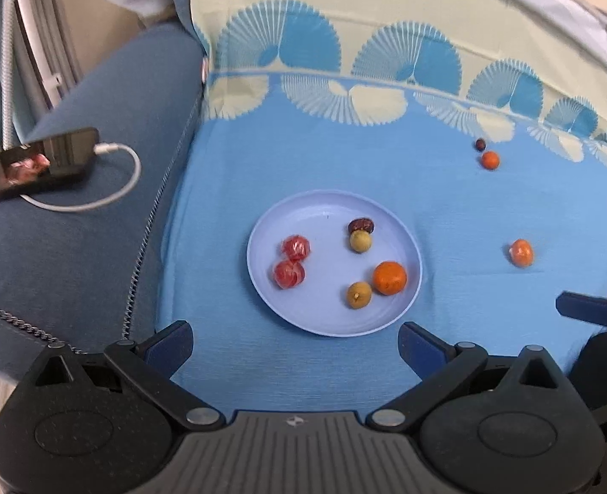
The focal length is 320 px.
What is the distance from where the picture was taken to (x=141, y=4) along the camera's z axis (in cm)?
45.5

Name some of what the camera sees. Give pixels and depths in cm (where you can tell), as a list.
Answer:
- white cable (136, 171)
- pale blue plate (303, 316): 31.7 cm
- dark date (480, 144): 52.6 cm

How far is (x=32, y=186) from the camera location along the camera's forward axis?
0.631ft

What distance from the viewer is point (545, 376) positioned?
7.0 cm

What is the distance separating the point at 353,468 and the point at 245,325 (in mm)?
276

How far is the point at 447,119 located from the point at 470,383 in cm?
65.6

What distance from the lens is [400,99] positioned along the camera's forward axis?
611mm

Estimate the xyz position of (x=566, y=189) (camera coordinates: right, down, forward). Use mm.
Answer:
(570, -124, 499)

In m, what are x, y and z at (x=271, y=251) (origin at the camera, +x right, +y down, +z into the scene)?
(-0.036, 0.005, 0.358)

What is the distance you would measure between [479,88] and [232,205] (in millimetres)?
662

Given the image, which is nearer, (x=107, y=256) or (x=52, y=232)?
(x=52, y=232)

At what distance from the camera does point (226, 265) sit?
1.147 ft

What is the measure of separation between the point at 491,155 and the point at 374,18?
36.5 cm

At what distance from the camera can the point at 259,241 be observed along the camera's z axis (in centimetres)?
35.7

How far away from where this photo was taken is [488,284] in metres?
0.357

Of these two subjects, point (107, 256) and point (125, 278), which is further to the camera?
point (125, 278)

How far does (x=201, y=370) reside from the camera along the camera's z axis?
0.907ft

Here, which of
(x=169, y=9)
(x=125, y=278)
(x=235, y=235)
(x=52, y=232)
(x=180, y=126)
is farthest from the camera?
(x=169, y=9)
